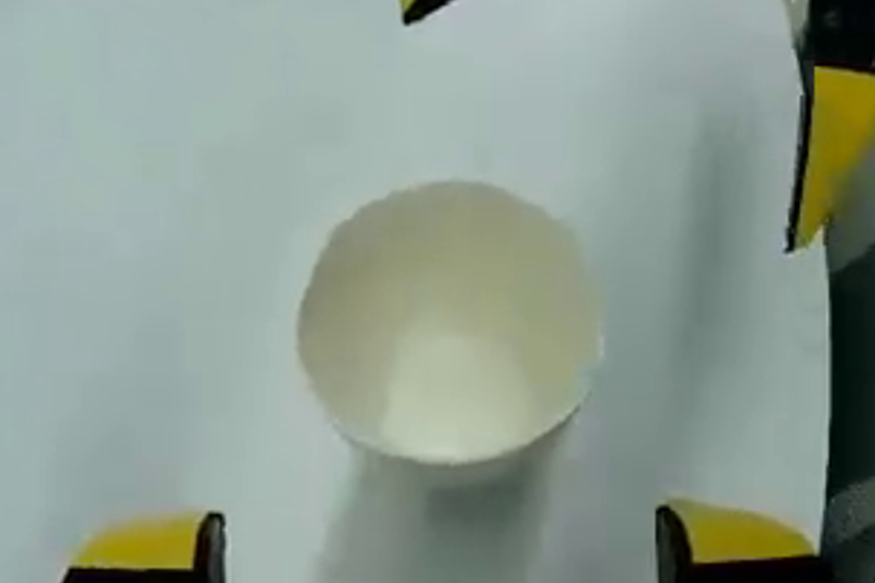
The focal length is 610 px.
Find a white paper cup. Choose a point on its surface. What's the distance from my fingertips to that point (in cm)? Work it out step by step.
Where the fingertips would meet: pixel (424, 468), depth ≈ 12.4 cm
White paper cup: pixel (451, 318), depth ≈ 15.4 cm
Forward = object depth - fingertip depth = 15.4 - 12.4 = 3.0 cm
Right of the fingertips ≈ 0.6 cm
Down from the fingertips ≈ -2.9 cm
Distance = sqrt(forward^2 + right^2 + down^2) = sqrt(3.0^2 + 0.6^2 + (-2.9)^2) = 4.2 cm
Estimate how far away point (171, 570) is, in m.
0.08
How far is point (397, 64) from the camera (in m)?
0.35
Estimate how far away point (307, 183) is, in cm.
31.0
